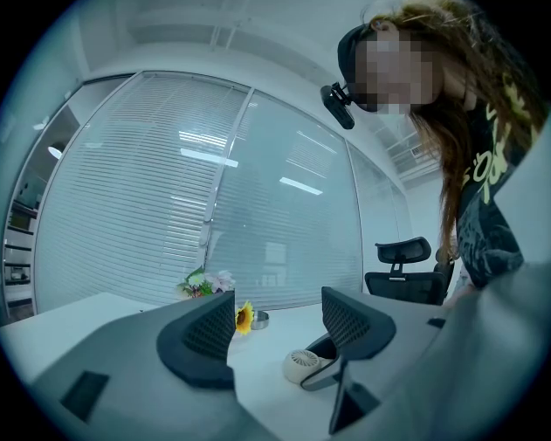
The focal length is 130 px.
1. Need the closer of the spot at pixel 322,263 and the spot at pixel 386,272 to the camera.
spot at pixel 322,263
2. distance from camera to the spot at pixel 270,232? Give it in cm. Number only.
63.4
3. Is the spot at pixel 354,277 nearer to the point the photo was taken from than the spot at pixel 225,127?
no
